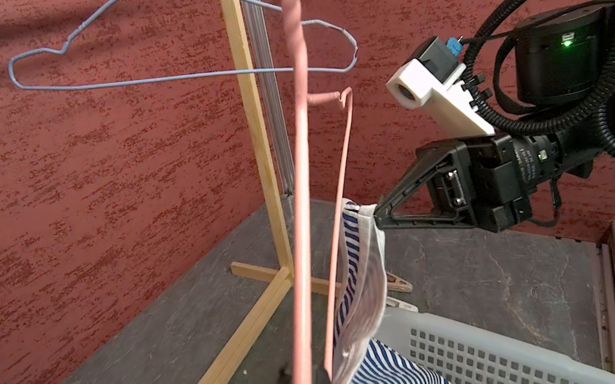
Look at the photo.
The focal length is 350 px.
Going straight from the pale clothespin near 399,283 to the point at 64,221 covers 55.6 centimeters.
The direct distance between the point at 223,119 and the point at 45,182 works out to 37.9 centimeters.
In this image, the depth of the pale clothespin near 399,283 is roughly 60.0 centimeters.
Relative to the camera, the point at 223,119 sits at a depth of 81.0 centimeters.
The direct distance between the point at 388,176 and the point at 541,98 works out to 58.3 centimeters.
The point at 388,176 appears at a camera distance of 86.1 centimeters.
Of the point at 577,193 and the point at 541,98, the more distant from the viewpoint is the point at 577,193.
